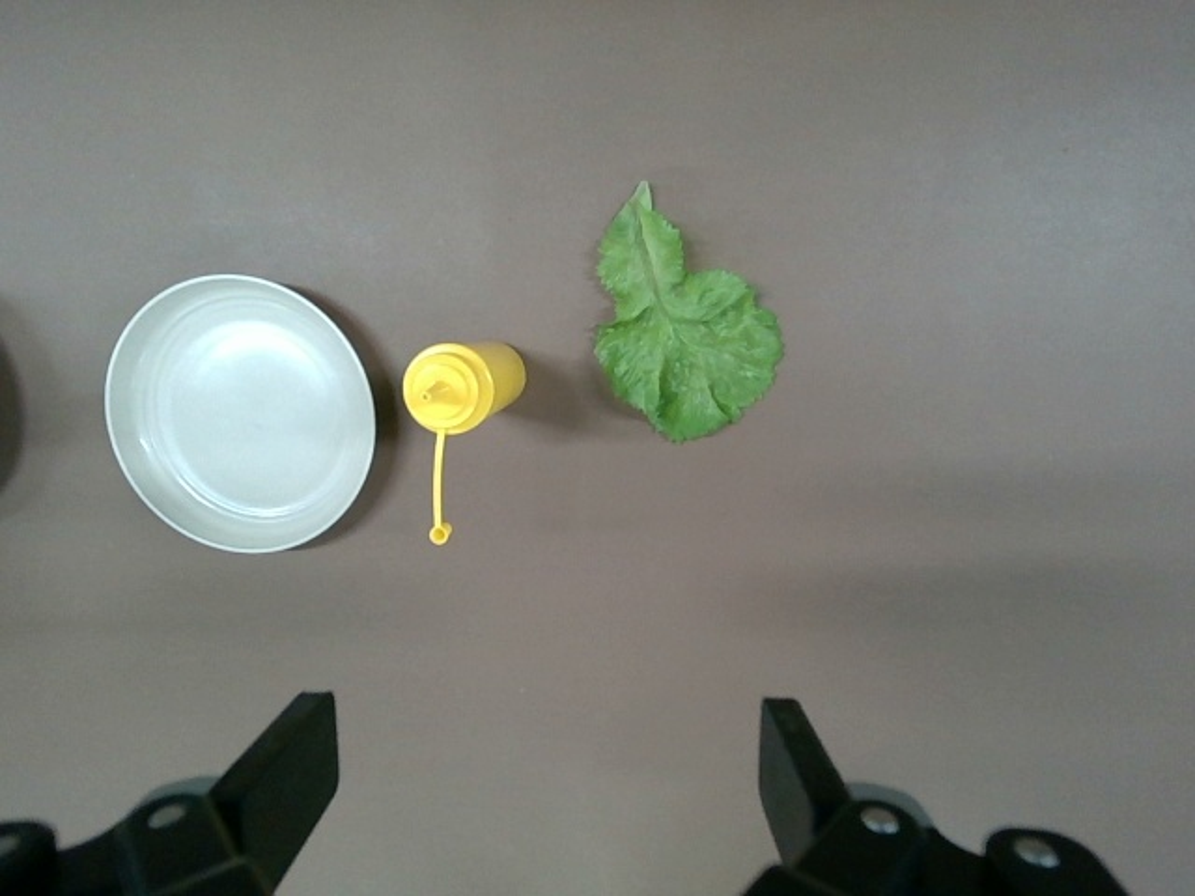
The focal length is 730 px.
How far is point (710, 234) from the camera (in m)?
0.487
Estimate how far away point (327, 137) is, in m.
0.493
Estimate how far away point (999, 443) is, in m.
0.496
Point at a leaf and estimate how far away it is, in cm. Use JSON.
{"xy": [691, 353], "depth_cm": 49.1}
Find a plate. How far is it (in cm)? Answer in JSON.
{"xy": [238, 402], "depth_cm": 52.5}
